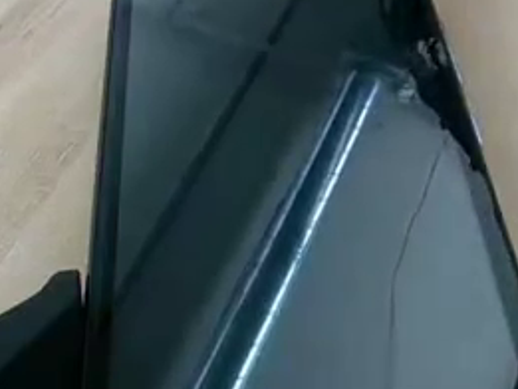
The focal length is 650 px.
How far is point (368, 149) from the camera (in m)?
0.105
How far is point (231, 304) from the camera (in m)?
0.093
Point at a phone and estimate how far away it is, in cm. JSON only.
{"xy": [308, 364], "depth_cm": 8.8}
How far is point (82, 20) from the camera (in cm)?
17.0
